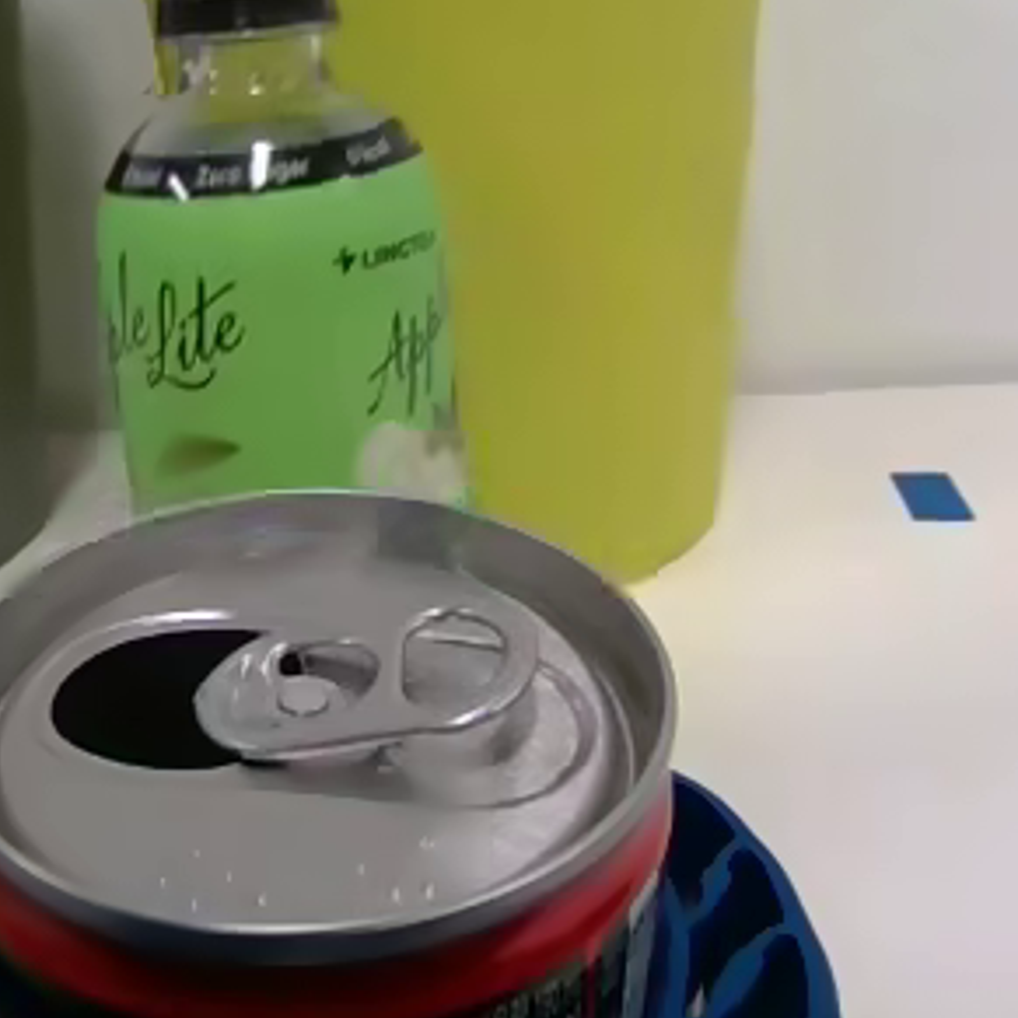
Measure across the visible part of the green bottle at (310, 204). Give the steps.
Actual span ≈ 5.6 cm
Edges: (100, 223), (431, 194)
Span in the image = √((431 − 100)² + (223 − 194)²) = 332 px
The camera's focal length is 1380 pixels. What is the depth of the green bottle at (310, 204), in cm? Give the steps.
Distance = focal length × actual span ÷ span in the image = 1380 × 5.6 ÷ 332 = 23.3 cm
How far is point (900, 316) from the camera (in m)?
0.544
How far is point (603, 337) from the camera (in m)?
0.384
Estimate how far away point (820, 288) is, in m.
0.544
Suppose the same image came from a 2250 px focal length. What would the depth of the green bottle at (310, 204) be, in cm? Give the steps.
Distance = focal length × actual span ÷ span in the image = 2250 × 5.6 ÷ 332 = 38.0 cm
